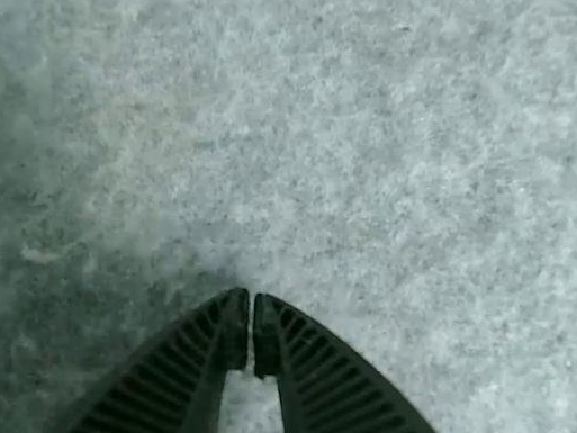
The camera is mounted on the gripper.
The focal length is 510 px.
[request] Say which is more distant from the camera: the spot at (81, 43) or the spot at (279, 323). Tell me briefly.
[reply] The spot at (81, 43), it's more distant.
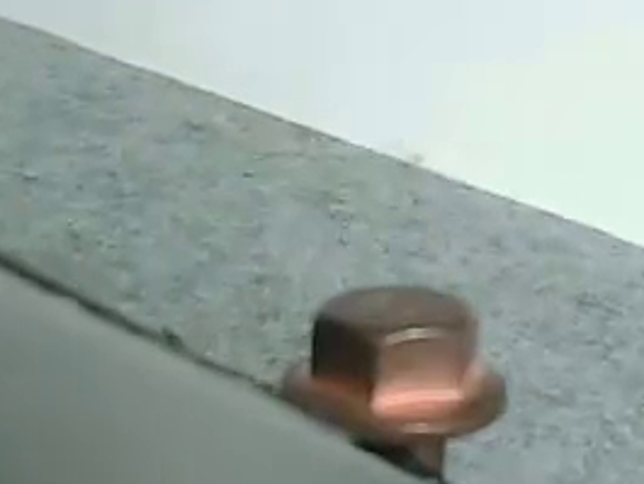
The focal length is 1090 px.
[request] Say which is more distant from the camera: the spot at (239, 288) or the spot at (601, 91). Tell me briefly.
[reply] The spot at (601, 91), it's more distant.
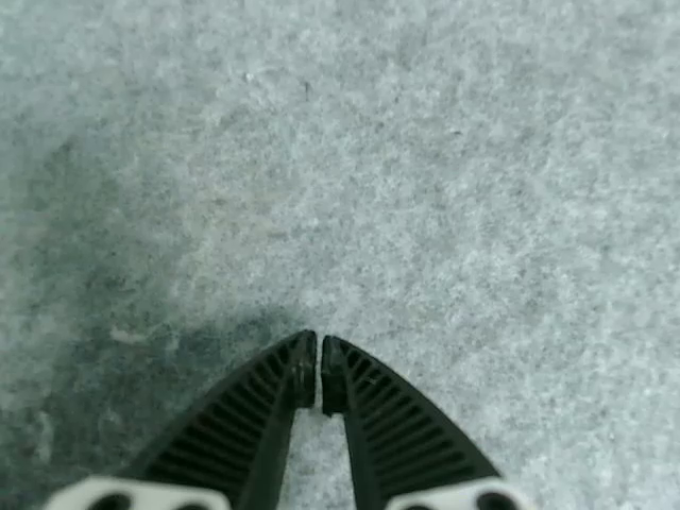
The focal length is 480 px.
[request] Say which is more distant from the camera: the spot at (185, 323) or the spot at (451, 43). Tell me briefly.
[reply] The spot at (451, 43), it's more distant.
